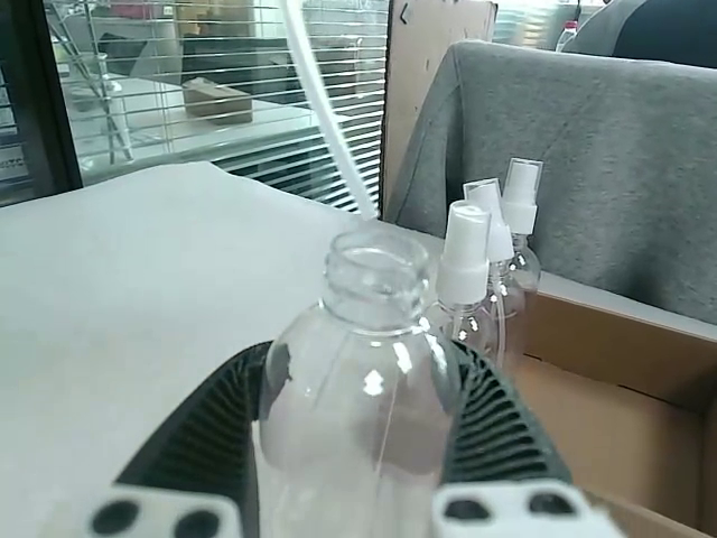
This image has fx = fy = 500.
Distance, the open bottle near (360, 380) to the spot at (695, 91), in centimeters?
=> Roughly 39.3 centimeters.
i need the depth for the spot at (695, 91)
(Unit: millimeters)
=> Looks like 377 millimeters.
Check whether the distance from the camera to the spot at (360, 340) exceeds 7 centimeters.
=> yes
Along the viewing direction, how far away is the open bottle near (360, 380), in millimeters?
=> It's about 113 millimeters away.
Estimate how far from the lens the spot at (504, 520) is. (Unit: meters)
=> I'd estimate 0.077 meters.
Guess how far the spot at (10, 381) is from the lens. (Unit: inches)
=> About 12.4 inches from the camera.
